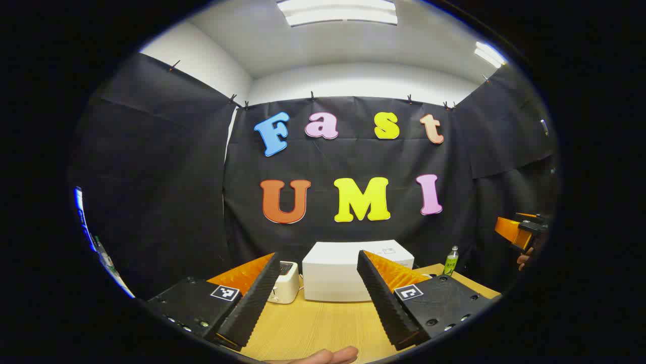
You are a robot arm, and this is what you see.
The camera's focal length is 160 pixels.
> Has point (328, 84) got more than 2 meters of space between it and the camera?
No.
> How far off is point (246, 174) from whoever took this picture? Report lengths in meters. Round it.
Point (246, 174) sits about 0.93 meters away.
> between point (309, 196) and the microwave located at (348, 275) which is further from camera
My answer is point (309, 196).
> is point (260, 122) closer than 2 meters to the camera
Yes.
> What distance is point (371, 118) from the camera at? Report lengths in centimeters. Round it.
That's 98 centimeters.
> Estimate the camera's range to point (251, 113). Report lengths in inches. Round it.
About 40 inches.
